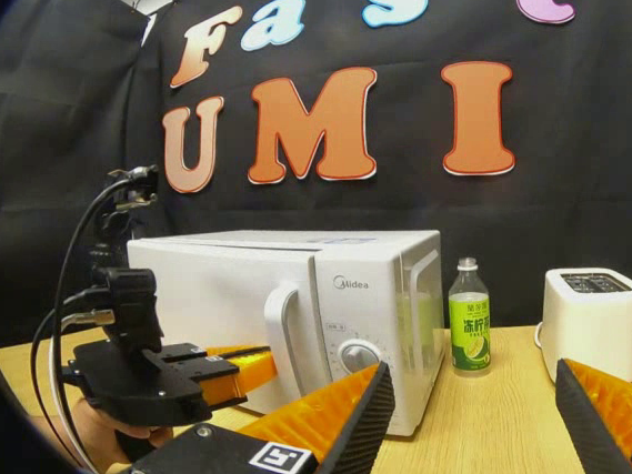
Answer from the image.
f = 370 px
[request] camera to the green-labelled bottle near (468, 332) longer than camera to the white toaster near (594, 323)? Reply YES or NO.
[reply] YES.
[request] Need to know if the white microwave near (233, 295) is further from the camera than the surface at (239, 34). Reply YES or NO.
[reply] NO.
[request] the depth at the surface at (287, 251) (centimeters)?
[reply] 36.4 centimeters from the camera.
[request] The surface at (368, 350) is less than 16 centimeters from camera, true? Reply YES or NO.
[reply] NO.
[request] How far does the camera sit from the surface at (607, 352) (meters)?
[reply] It's 0.291 meters away.
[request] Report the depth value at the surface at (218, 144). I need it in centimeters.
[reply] That's 96.1 centimeters.
